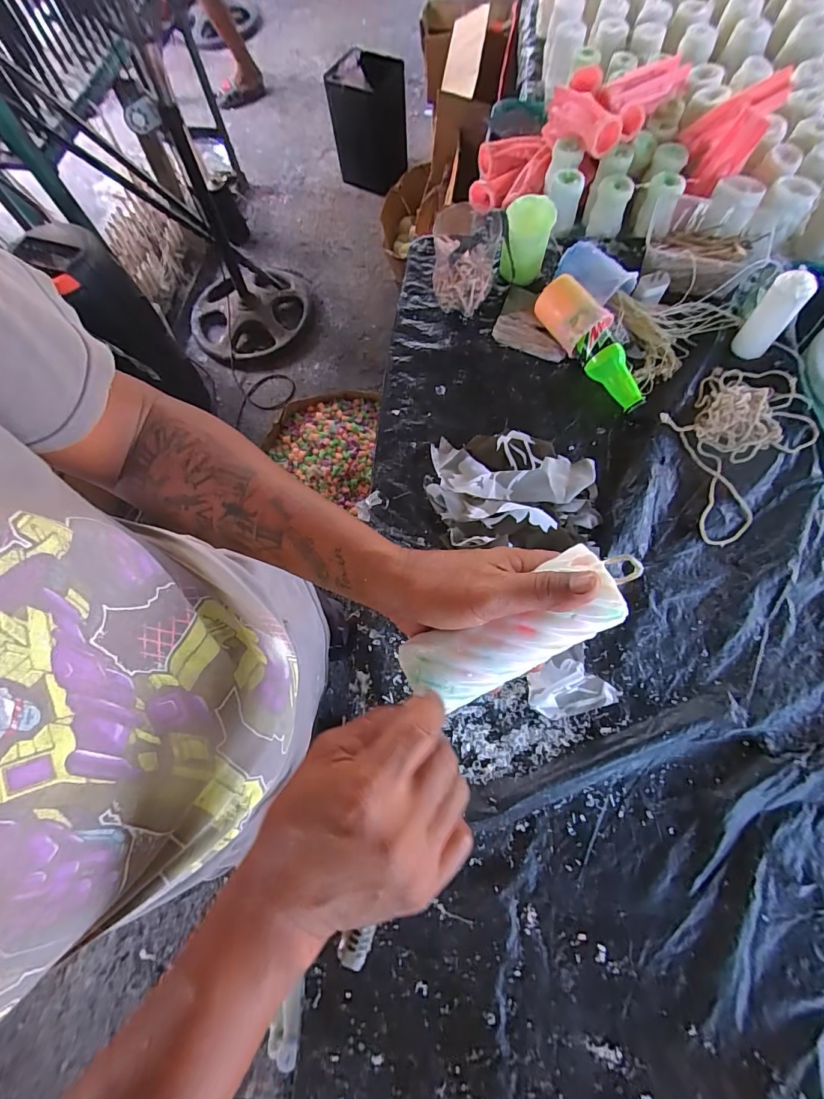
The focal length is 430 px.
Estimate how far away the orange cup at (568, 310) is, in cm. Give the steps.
Endpoints: (539, 293), (594, 345)
Actual span ~ 11.2 cm
Span in the image = sqrt((594 - 539)**2 + (345 - 293)**2) = 76 px
Distance = focal length * actual span / span in the image = 430 * 11.2 / 76 = 63.4 cm
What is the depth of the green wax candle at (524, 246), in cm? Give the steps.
Endpoints: (533, 194), (522, 286)
Actual span ~ 14.5 cm
Span in the image = sqrt((533 - 522)**2 + (286 - 194)**2) = 93 px
Distance = focal length * actual span / span in the image = 430 * 14.5 / 93 = 67.0 cm
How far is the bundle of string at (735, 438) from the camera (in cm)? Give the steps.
Endpoints: (702, 380), (751, 524)
Actual span ~ 20.8 cm
Span in the image = sqrt((751 - 702)**2 + (524 - 380)**2) = 152 px
Distance = focal length * actual span / span in the image = 430 * 20.8 / 152 = 58.8 cm
